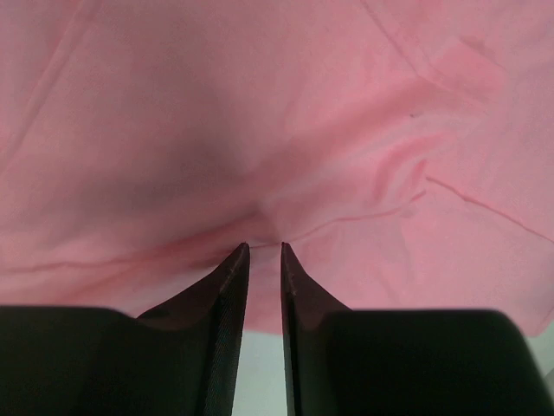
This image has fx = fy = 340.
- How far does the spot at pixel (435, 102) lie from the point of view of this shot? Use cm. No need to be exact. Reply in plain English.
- In camera coordinates, the spot at pixel (435, 102) has a depth of 18 cm.
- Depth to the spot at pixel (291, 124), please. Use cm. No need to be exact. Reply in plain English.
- From where the picture was taken, the spot at pixel (291, 124) is about 15 cm away.
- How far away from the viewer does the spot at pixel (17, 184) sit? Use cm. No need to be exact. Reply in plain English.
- Measured from the camera, the spot at pixel (17, 184) is 12 cm away.
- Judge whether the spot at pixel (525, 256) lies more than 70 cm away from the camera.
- No.
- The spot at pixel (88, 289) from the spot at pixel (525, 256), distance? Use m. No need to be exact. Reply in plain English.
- The spot at pixel (88, 289) and the spot at pixel (525, 256) sit about 0.37 m from each other.
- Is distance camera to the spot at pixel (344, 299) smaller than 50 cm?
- Yes.
